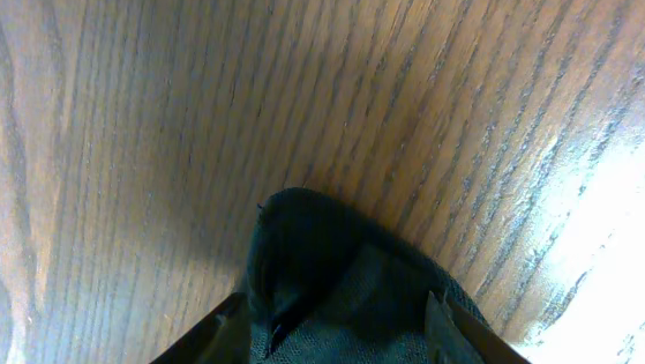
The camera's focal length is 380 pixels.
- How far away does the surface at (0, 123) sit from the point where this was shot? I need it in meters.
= 0.126
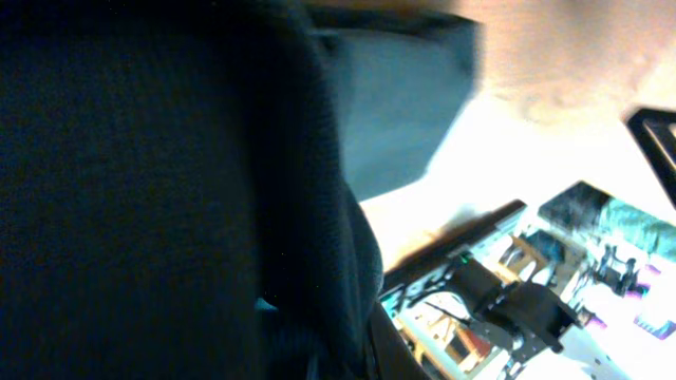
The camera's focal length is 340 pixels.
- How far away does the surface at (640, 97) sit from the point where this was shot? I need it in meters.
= 0.715
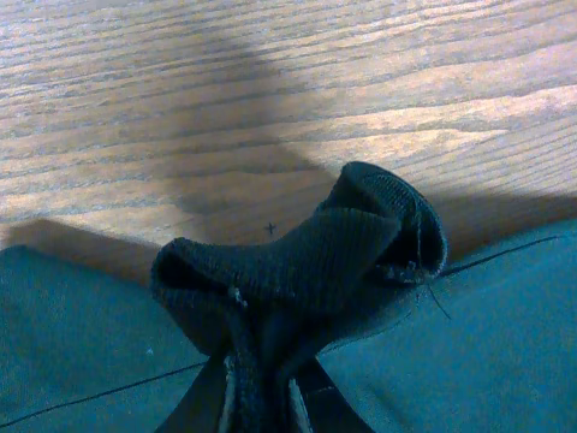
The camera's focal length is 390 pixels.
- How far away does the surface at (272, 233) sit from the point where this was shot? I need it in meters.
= 0.226
